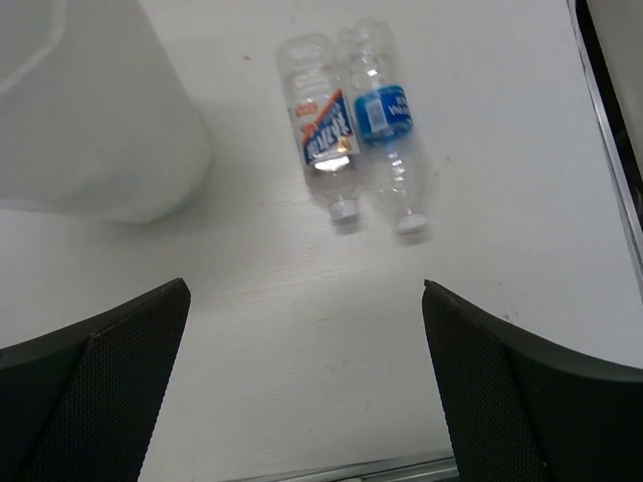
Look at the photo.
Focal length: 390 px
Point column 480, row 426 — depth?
10 cm
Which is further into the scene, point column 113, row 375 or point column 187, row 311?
point column 187, row 311
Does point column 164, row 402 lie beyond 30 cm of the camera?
yes
